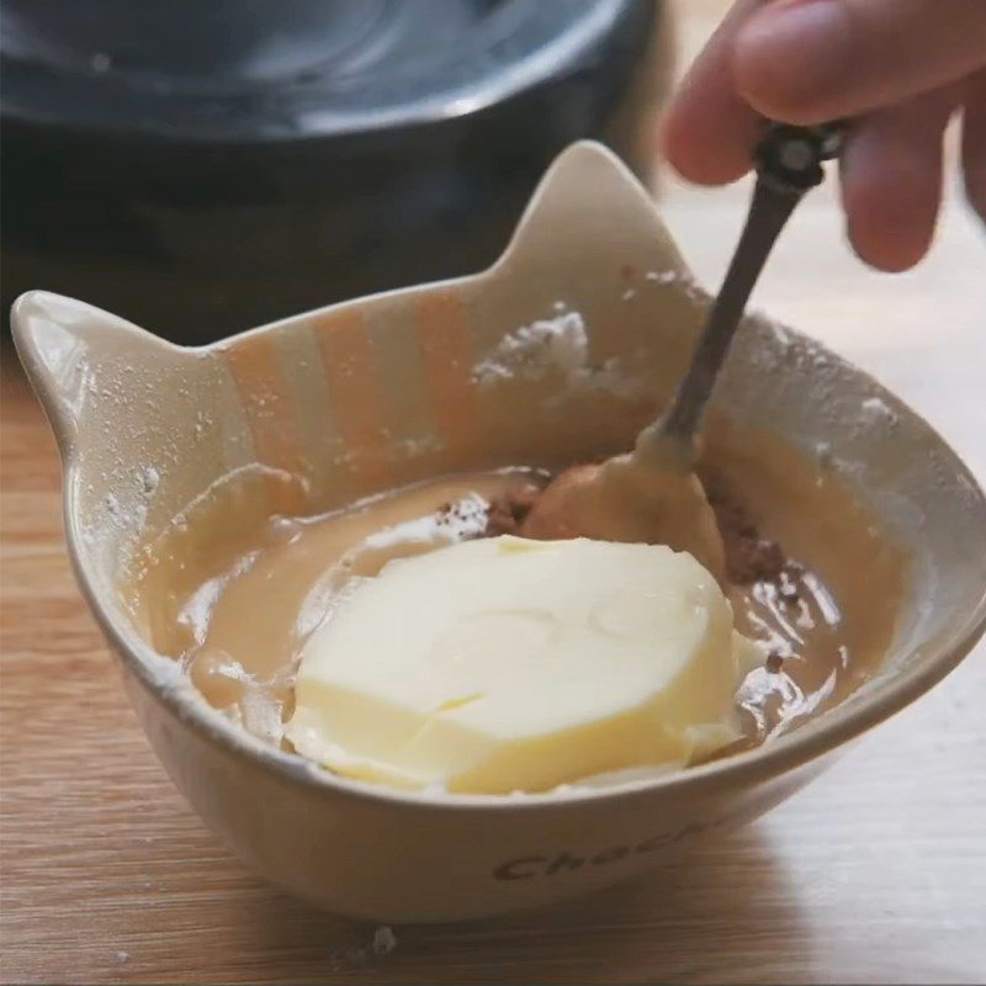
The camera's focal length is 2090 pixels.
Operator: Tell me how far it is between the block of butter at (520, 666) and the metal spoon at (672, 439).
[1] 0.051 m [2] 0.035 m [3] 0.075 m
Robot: [1] 0.051 m
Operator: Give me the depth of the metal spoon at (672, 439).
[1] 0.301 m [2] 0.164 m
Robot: [1] 0.301 m
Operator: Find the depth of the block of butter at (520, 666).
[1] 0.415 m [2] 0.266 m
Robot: [2] 0.266 m
